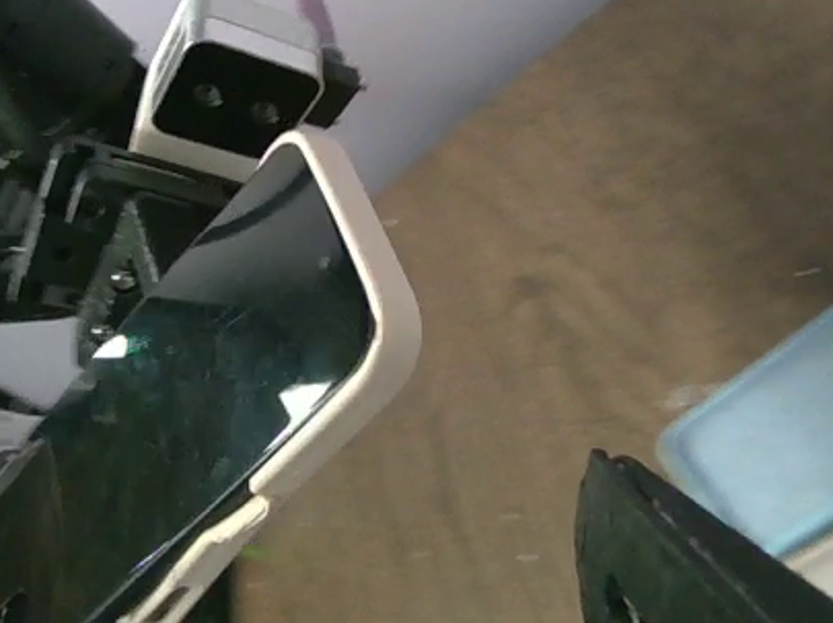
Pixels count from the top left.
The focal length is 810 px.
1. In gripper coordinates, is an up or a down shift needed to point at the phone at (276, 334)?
Down
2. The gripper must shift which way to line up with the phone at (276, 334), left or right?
Left
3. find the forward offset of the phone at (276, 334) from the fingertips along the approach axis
0.072 m
